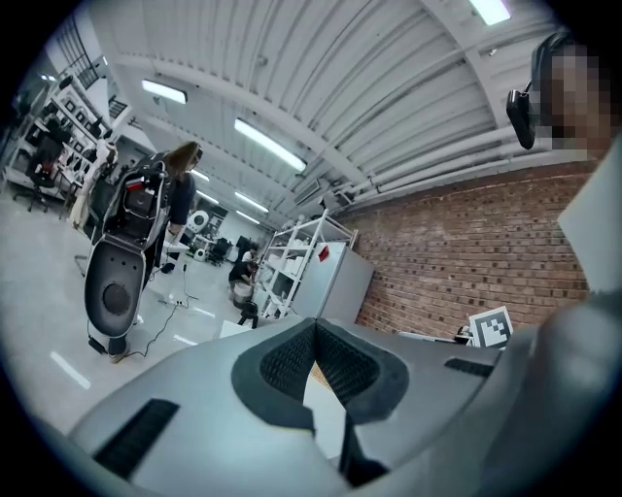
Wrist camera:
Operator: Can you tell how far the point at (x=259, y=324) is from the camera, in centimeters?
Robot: Maybe 108.6 cm.
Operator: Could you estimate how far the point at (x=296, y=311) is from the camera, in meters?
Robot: The point at (x=296, y=311) sits about 1.498 m away.
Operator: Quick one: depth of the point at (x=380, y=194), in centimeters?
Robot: About 190.4 cm.
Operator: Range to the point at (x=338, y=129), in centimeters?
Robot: Roughly 164.2 cm from the viewpoint.
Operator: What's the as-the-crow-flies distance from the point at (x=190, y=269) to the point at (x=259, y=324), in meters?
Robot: Best guess: 3.332 m.
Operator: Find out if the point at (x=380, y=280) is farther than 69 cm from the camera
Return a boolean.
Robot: true
